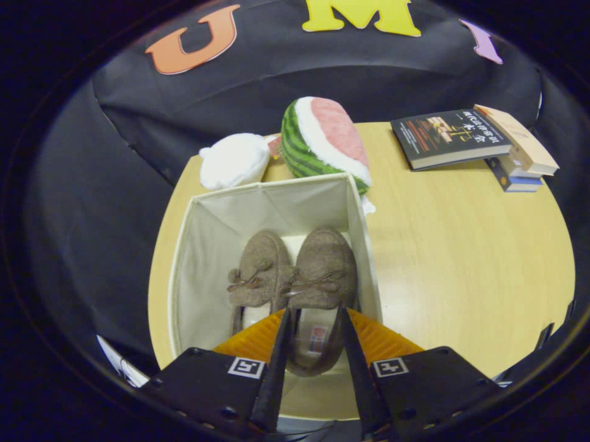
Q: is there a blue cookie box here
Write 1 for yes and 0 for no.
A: 0
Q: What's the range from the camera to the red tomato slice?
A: No red tomato slice in view, so I can't say.
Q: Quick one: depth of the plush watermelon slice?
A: Depth: 28.4 cm.
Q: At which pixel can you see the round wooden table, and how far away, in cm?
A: (465, 258), 23.9 cm
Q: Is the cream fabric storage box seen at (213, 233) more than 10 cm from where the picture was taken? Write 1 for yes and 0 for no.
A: 1
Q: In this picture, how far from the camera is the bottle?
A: There isn't a bottle in this view.
